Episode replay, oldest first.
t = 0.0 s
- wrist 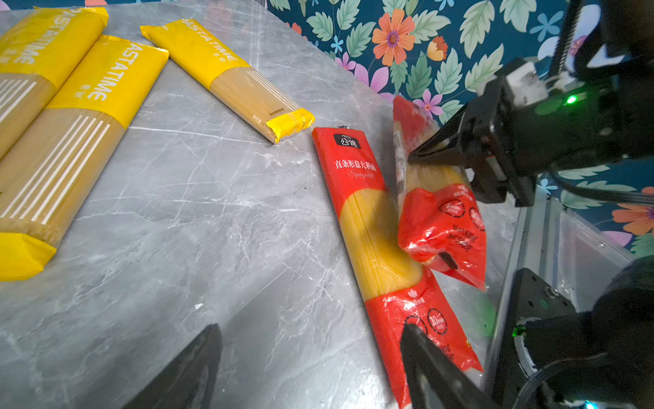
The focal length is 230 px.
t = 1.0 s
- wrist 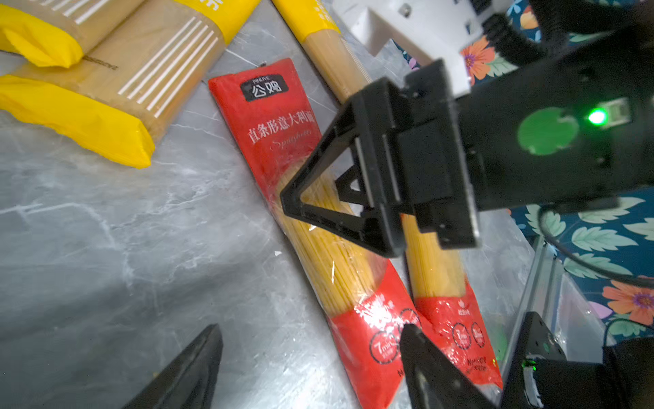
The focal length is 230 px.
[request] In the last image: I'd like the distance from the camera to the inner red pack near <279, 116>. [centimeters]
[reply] approx. 19.5 cm
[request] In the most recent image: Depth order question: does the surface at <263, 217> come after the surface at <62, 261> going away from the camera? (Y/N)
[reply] Y
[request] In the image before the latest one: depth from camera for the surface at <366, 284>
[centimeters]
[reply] approx. 22.2 cm
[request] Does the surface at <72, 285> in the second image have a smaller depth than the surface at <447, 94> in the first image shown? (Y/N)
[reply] Y
